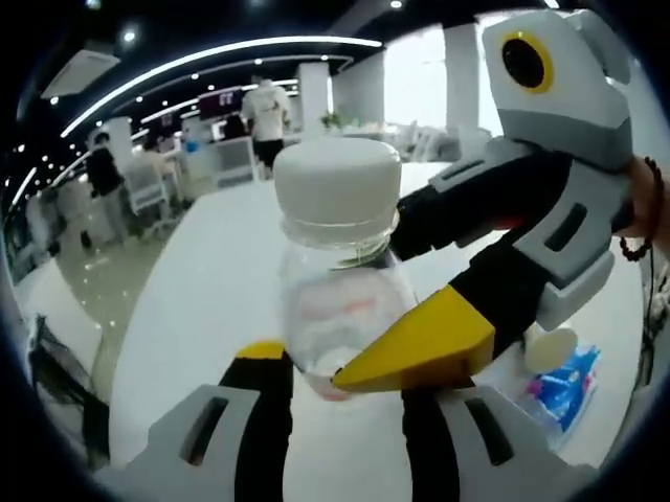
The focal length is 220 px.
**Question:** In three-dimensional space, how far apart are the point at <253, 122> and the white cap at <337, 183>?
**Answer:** 8.3 feet

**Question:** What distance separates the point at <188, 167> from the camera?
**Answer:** 8.2 feet

